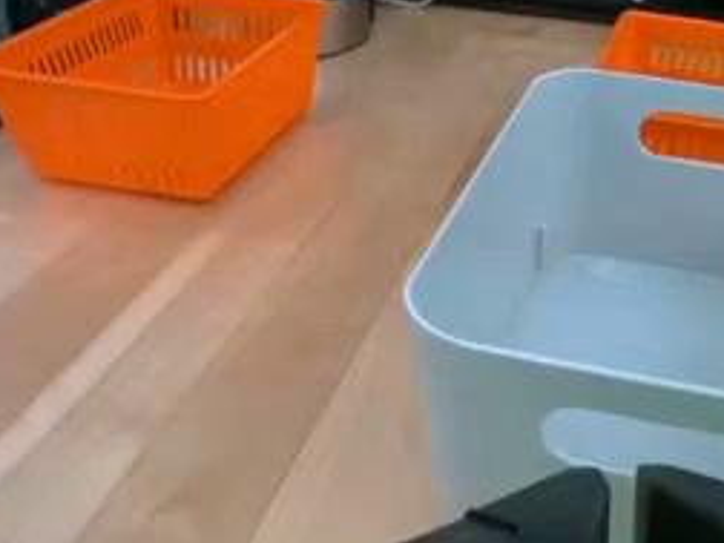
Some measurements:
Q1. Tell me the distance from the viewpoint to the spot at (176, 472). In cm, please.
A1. 29.9

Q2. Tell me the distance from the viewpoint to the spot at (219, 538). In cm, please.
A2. 27.3

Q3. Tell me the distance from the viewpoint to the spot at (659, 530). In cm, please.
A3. 8.7

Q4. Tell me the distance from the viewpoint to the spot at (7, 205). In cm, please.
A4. 46.1

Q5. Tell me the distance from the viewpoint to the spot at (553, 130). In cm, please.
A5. 36.4

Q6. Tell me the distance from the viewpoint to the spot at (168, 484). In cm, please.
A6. 29.4

